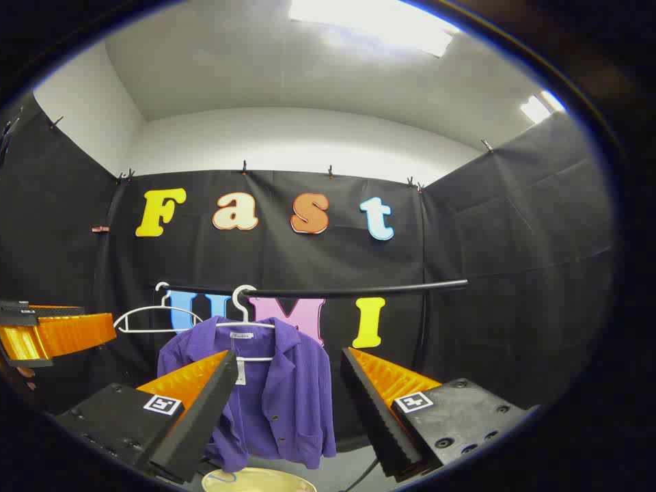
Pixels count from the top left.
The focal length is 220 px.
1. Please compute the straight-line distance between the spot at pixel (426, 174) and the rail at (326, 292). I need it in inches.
85.1 inches
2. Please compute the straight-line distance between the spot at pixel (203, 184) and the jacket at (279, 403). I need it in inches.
45.7 inches
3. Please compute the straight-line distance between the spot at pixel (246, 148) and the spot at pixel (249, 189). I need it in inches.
32.5 inches
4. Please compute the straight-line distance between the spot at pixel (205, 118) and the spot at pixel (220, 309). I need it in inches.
82.0 inches
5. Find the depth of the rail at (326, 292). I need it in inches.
14.1 inches
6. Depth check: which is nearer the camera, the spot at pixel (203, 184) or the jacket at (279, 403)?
the jacket at (279, 403)
